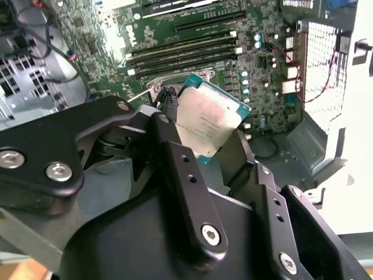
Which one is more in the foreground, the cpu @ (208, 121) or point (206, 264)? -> point (206, 264)
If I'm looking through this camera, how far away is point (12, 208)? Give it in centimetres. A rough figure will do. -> 6cm
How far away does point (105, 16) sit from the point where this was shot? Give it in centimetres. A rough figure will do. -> 30cm
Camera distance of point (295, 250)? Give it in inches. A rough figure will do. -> 3in
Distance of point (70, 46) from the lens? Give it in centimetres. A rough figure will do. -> 32cm
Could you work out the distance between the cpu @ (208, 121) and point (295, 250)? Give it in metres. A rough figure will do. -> 0.09m
